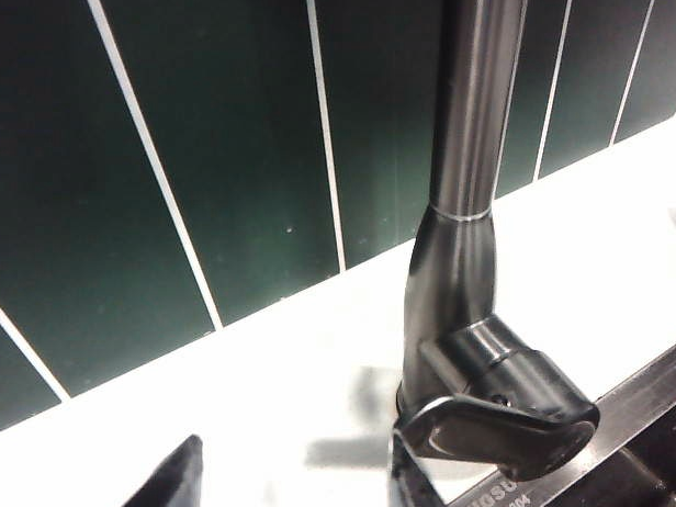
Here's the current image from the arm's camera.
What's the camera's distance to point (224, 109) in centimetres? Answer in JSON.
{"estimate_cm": 20.6}
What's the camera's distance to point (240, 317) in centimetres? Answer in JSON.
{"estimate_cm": 27.4}
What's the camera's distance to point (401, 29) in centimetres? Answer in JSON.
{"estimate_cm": 22.9}
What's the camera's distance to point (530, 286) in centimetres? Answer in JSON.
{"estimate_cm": 35.0}
